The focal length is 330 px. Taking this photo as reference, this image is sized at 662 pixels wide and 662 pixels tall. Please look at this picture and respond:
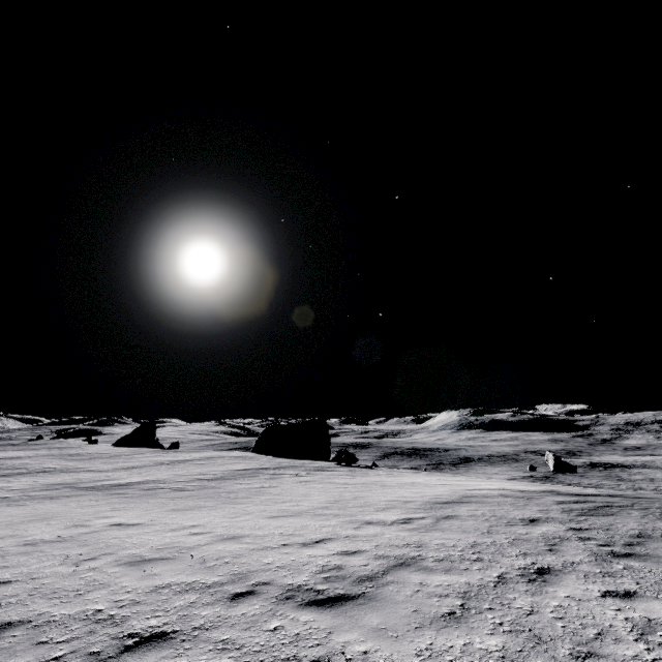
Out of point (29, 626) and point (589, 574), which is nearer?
point (29, 626)

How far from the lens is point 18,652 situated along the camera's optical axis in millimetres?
3689

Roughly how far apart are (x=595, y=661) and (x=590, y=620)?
34.5 inches

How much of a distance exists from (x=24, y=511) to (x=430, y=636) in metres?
16.0

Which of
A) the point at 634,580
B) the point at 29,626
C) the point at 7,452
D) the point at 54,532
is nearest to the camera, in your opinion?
the point at 29,626

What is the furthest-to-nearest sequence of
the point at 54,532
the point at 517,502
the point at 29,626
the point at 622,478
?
the point at 622,478
the point at 517,502
the point at 54,532
the point at 29,626

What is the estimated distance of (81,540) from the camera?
8172 millimetres

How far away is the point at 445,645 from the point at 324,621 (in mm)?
1423

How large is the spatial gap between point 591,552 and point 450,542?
2.54 metres

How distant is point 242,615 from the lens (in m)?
4.25

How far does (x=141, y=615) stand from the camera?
4.35 meters

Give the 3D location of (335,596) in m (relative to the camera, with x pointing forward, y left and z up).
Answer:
(4.67, -0.07, -3.74)

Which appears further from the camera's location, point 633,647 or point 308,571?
point 308,571

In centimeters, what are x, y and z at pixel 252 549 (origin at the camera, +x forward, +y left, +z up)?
(672, 159, -444)

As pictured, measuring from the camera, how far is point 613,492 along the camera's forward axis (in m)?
16.9

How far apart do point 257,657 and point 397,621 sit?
167cm

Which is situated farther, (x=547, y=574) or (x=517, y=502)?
(x=517, y=502)

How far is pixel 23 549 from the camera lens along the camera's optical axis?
767 centimetres

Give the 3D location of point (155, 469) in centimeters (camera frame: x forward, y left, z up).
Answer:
(2823, 1496, -1178)

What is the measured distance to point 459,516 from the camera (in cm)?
928

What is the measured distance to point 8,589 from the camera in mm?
5438

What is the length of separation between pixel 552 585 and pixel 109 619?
20.2 ft

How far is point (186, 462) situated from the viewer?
32938 mm
